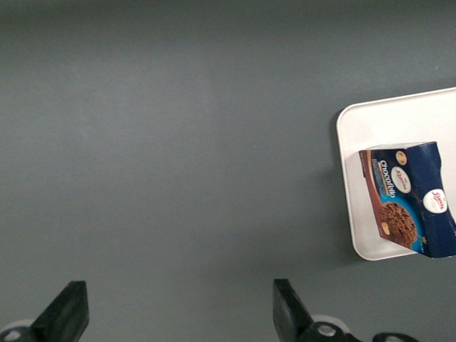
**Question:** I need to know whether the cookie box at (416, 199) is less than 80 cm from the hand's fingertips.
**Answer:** yes

